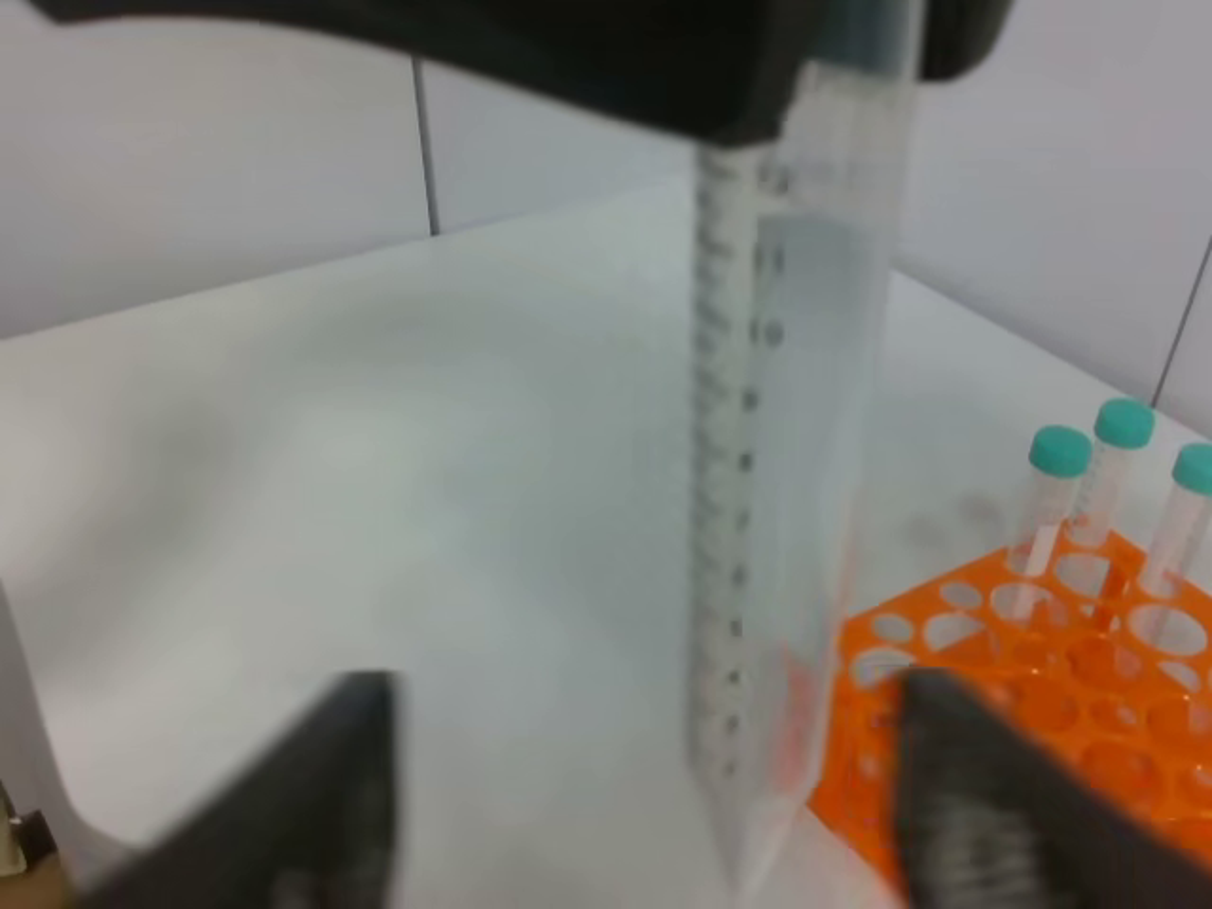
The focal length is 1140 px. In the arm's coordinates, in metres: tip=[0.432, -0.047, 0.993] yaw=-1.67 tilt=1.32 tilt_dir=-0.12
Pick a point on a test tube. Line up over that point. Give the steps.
Test tube: at (1125, 421)
Going straight down, the gripper lands: below the picture
Gap right in the picture ≈ 0.215 m
Gap up in the picture ≈ 0.294 m
Picture right, in the arm's axes = (cos(yaw), sin(yaw)) = (cos(-1.67), sin(-1.67)) = (-0.099, -0.995)
Picture up, in the arm's axes = (-sin(yaw), cos(yaw)) = (0.995, -0.099)
Move = gap right · picture right + gap up · picture up = 0.215 · (-0.099, -0.995) + 0.294 · (0.995, -0.099) = (0.271, -0.243) m
Target = tip + move = (0.432, -0.047) + (0.271, -0.243) = (0.703, -0.290) m
Length of the move = √(0.271² + (-0.243)²) = 0.364 m
Lined up before moving (within 0.02 m)? 0.364 ≥ 0.02, so no
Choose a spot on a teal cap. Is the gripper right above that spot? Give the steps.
Teal cap: at (1057, 449)
Going straight down, the gripper lands: below the picture
Gap right in the picture ≈ 0.181 m
Gap up in the picture ≈ 0.272 m
Picture right, in the arm's axes = (cos(yaw), sin(yaw)) = (cos(-1.67), sin(-1.67)) = (-0.099, -0.995)
Picture up, in the arm's axes = (-sin(yaw), cos(yaw)) = (0.995, -0.099)
Move = gap right · picture right + gap up · picture up = 0.181 · (-0.099, -0.995) + 0.272 · (0.995, -0.099) = (0.253, -0.207) m
Target = tip + move = (0.432, -0.047) + (0.253, -0.207) = (0.685, -0.254) m
Length of the move = √(0.253² + (-0.207)²) = 0.327 m
Lined up (within 0.02 m)? 0.327 ≥ 0.02, so no
